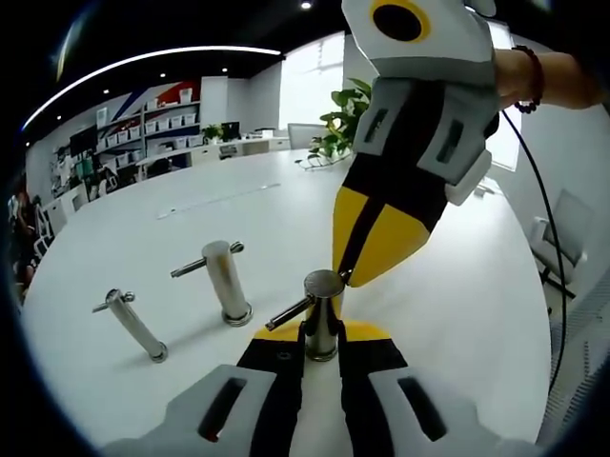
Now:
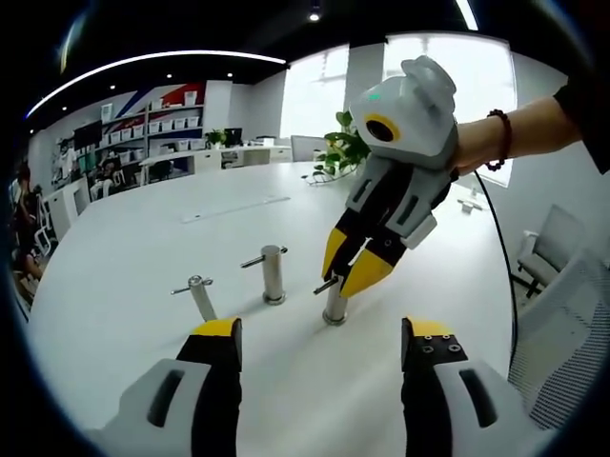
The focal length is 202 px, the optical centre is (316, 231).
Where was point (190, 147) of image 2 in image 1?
[188, 144]
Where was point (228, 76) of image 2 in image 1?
[223, 71]
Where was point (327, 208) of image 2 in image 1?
[326, 193]
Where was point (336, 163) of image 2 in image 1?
[334, 145]
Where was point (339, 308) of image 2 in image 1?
[327, 337]
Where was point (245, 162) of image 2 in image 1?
[244, 154]
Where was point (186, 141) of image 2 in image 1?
[184, 138]
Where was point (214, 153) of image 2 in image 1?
[212, 148]
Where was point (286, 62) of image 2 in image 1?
[281, 53]
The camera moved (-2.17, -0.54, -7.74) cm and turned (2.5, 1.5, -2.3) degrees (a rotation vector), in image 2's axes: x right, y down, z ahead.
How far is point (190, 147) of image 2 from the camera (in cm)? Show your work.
In image 1: (188, 144)
Lens distortion: too large to triangulate
Depth by eye: about 400.9 cm
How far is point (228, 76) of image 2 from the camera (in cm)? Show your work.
In image 1: (223, 71)
Lens distortion: too large to triangulate
Depth by eye: about 397.7 cm
